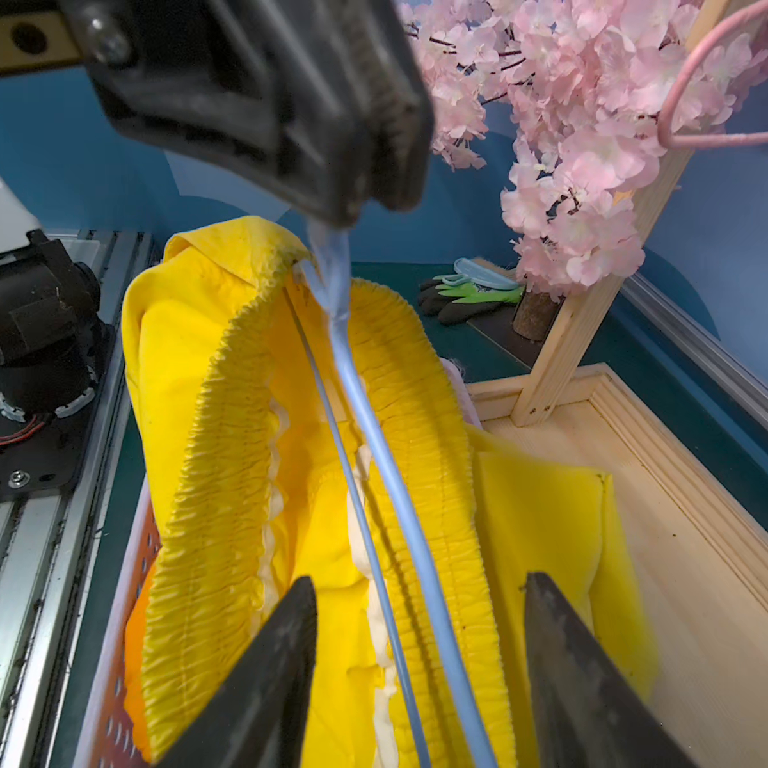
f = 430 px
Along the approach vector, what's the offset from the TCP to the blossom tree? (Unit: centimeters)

about 39.9 centimetres

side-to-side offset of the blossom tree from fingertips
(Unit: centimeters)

right by 14.8 centimetres

